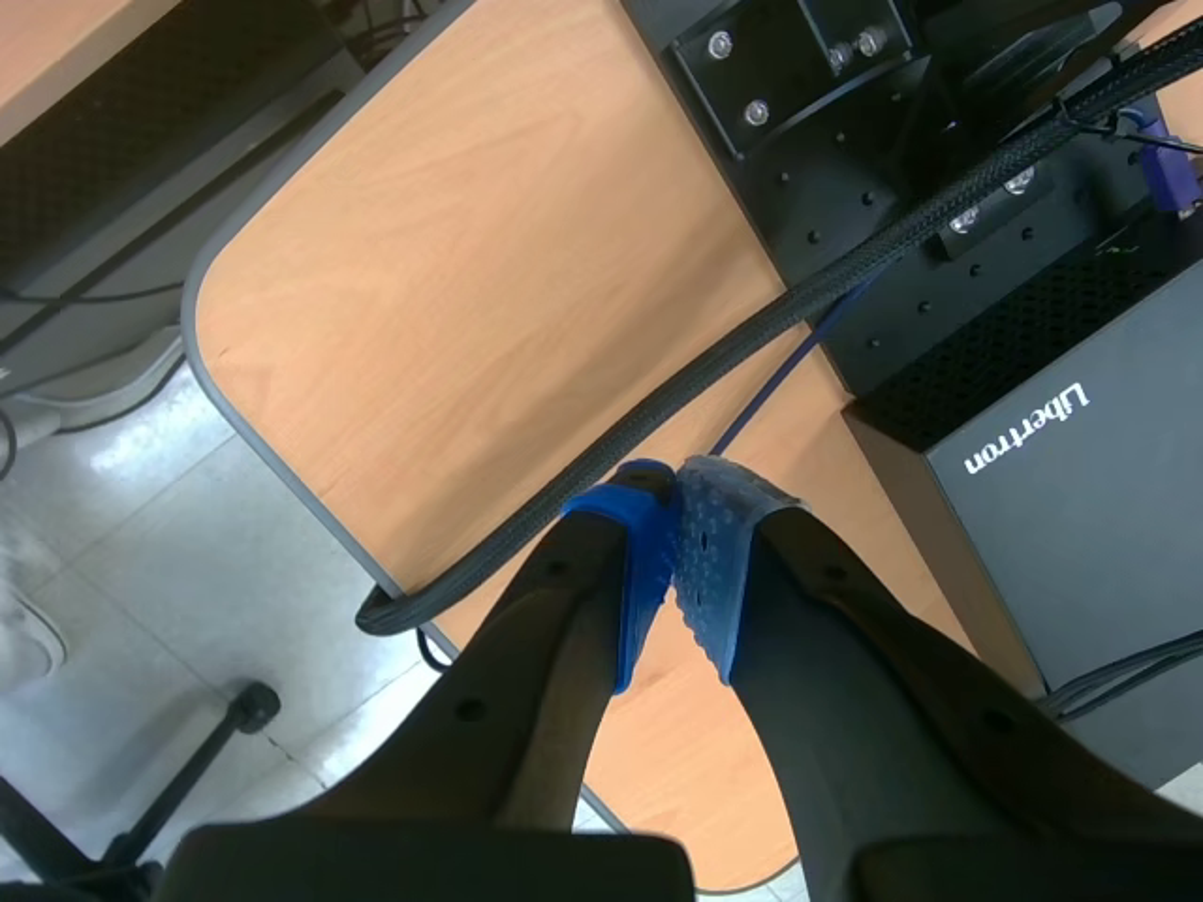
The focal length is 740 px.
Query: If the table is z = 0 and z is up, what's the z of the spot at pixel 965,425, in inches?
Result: about 3.0 inches
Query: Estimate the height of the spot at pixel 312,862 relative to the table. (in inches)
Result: about 12.1 inches
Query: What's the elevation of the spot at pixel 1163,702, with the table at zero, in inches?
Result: about 3.3 inches
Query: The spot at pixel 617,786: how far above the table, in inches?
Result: about 0.0 inches
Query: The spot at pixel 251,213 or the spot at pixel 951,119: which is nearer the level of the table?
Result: the spot at pixel 251,213
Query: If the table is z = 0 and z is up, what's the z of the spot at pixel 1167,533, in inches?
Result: about 3.3 inches
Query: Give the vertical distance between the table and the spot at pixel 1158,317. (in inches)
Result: about 3.2 inches
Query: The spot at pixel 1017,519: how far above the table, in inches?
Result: about 3.1 inches
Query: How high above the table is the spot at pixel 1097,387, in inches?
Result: about 3.1 inches
